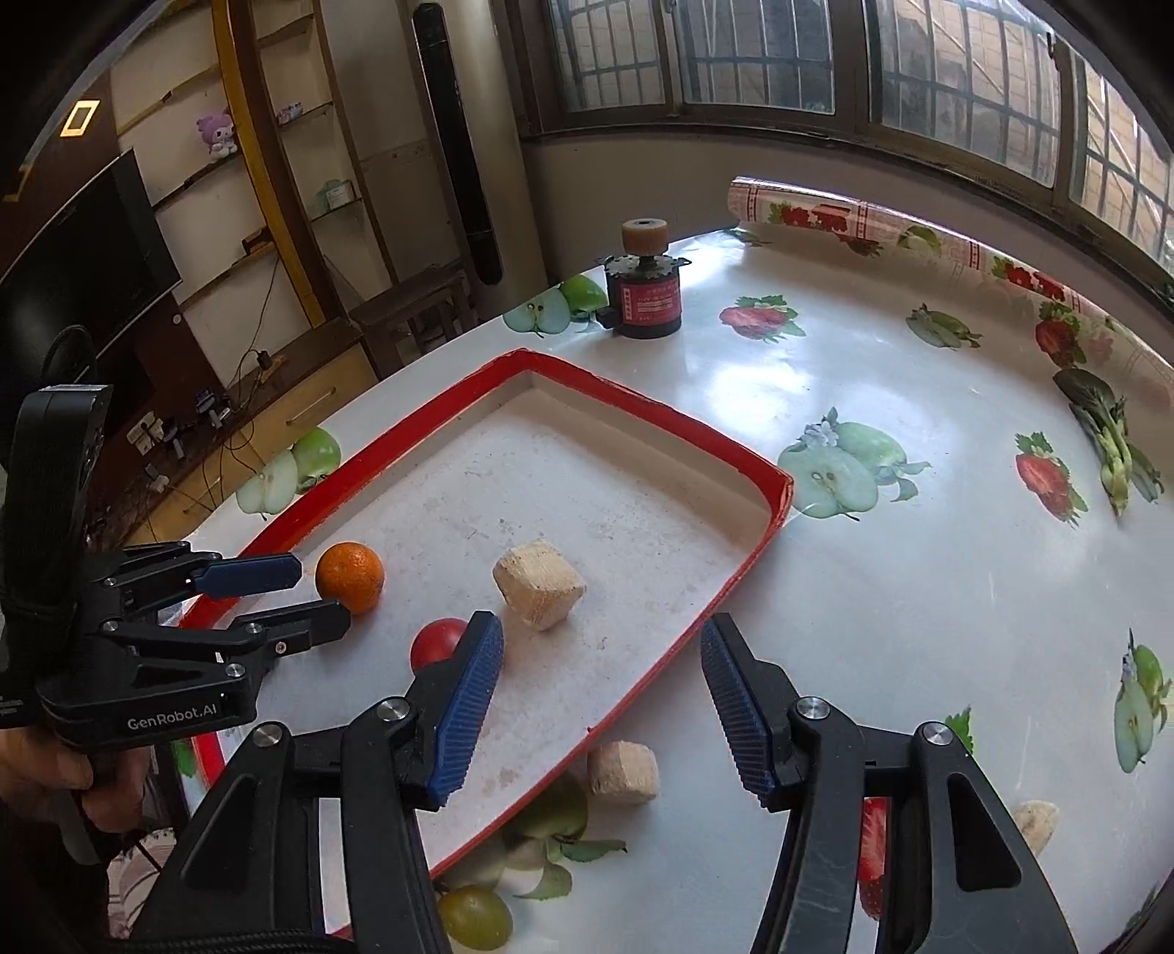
Given a maximum jaw aperture of 5 centimetres, is the beige block located at (536, 581) too wide to be grasped between the jaws? Yes or no?
no
To bring the beige block located at (536, 581) to the orange located at (348, 574), should the robot move it toward the left or the right side of the image?
left
Toward the tray located at (658, 508): must the orange located at (348, 574) shift left or right in the frame?
right
